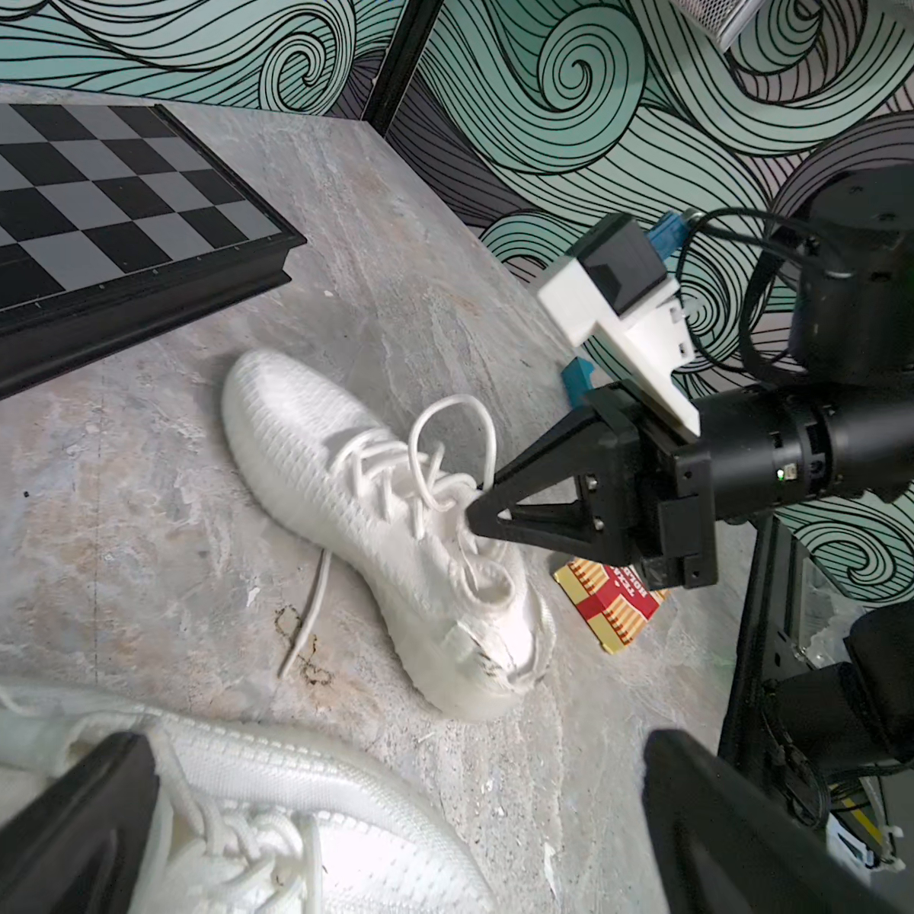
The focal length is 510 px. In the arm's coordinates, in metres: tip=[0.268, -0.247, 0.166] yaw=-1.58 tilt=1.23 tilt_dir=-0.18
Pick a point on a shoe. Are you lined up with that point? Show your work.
Shoe: at (286, 826)
Where the gripper would land, going straight down: (249, 840)
Offset right in the picture ≈ 0.014 m
Offset up in the picture ≈ 0.005 m
Picture right, in the arm's axes = (cos(yaw), sin(yaw)) = (cos(-1.58), sin(-1.58)) = (-0.009, -1.000)
Picture up, in the arm's axes = (-sin(yaw), cos(yaw)) = (1.000, -0.009)
Move = offset right × picture right + offset up × picture up = 0.014 × (-0.009, -1.000) + 0.005 × (1.000, -0.009) = (0.005, -0.014) m
New position = tip + move = (0.268, -0.247) + (0.005, -0.014) = (0.273, -0.261) m
Length of the move = √(0.005² + (-0.014)²) = 0.015 m
Lined up (within 0.02 m)? 0.015 < 0.02, so yes
